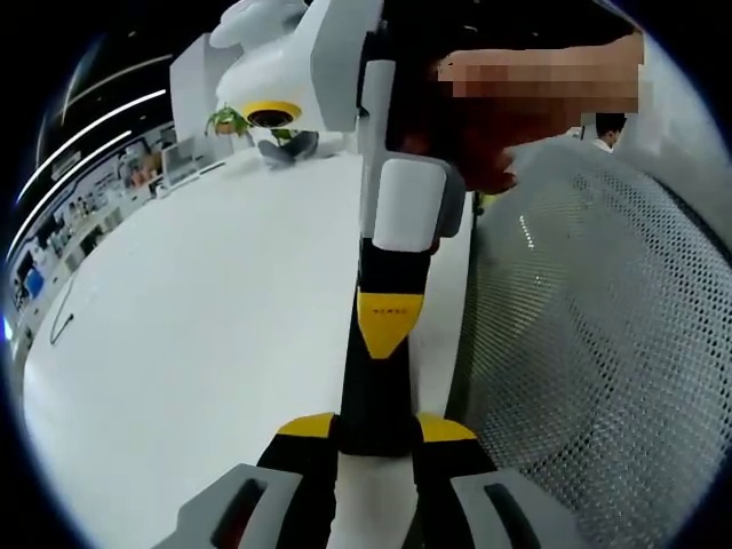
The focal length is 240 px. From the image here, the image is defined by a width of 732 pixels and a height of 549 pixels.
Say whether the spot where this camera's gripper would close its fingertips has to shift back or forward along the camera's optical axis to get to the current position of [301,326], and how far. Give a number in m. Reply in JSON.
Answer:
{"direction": "forward", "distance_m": 0.048}

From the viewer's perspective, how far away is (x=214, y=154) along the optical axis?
1.928 m

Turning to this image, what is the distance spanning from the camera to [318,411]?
0.127 meters

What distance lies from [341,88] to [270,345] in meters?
0.162

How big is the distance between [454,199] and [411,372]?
10.5 centimetres

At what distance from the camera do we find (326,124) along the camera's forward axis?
9.5 cm

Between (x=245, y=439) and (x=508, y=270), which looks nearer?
(x=245, y=439)

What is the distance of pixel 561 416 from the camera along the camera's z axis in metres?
0.086

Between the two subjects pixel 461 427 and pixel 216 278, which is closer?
pixel 461 427

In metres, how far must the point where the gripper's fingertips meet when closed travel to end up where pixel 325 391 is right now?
0.033

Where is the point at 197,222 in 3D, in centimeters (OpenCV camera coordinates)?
(-32.6, -13.0, 33.1)

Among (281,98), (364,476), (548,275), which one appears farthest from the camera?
(548,275)

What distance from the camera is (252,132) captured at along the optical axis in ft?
1.744

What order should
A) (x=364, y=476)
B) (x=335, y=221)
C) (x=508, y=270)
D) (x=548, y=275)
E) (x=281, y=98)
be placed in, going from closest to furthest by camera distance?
1. (x=281, y=98)
2. (x=364, y=476)
3. (x=548, y=275)
4. (x=508, y=270)
5. (x=335, y=221)

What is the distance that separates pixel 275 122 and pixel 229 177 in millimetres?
628

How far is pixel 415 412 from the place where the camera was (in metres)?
0.126

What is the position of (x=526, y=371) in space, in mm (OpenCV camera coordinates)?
(91, 47, 123)

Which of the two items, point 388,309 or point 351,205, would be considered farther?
point 351,205

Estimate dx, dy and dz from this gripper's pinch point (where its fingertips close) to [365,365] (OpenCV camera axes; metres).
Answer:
(-0.005, -0.012, 0.004)

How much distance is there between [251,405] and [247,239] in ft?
0.708

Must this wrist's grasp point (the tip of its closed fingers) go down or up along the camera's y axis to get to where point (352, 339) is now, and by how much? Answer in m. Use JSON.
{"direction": "up", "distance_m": 0.023}

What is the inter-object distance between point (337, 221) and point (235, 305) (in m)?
0.161

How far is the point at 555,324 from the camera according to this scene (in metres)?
0.123

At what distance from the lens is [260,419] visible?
12.1 centimetres

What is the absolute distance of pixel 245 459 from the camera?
0.101 m

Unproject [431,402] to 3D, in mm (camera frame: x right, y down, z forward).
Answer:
(31, 63, 131)

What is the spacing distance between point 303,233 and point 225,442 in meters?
0.230
